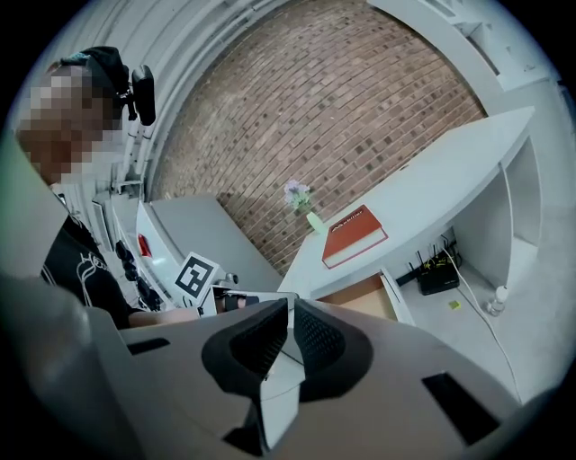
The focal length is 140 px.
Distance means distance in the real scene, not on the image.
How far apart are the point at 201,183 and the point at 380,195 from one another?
4.700 ft

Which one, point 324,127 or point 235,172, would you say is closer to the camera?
point 324,127

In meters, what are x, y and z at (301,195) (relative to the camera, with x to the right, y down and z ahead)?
(0.071, -0.181, 0.724)

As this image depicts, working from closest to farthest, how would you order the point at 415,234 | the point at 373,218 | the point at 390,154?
the point at 415,234, the point at 373,218, the point at 390,154

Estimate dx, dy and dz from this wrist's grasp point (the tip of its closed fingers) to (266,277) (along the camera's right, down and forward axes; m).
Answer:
(-0.164, 0.323, 0.894)

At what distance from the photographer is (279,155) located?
2.850 feet

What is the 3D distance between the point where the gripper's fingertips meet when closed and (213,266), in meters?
0.132

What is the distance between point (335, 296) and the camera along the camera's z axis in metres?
0.445

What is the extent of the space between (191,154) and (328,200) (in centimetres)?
136.3

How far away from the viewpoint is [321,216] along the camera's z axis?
3.051 ft

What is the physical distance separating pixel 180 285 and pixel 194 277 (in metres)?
0.026

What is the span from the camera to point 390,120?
0.591 m

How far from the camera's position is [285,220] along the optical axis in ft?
3.337

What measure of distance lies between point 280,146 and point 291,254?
825 mm

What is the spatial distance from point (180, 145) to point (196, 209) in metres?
0.932

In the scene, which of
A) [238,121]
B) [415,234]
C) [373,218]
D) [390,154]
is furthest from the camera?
[238,121]

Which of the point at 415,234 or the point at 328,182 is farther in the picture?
the point at 328,182

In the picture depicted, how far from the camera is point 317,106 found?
2.261ft

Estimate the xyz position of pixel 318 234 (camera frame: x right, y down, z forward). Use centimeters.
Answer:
(17.9, 3.5, 82.0)

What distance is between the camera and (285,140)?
32.37 inches

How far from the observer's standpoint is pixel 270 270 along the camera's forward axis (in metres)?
1.072

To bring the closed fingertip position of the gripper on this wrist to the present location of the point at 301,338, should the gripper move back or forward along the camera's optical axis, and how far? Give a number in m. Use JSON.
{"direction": "back", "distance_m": 0.019}

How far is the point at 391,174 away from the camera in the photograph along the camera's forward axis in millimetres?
700

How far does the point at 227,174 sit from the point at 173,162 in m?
0.872

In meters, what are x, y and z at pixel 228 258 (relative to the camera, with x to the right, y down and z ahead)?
(-0.400, 0.197, 0.835)

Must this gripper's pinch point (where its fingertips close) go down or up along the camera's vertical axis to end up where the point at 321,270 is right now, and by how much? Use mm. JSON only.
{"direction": "down", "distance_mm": 80}
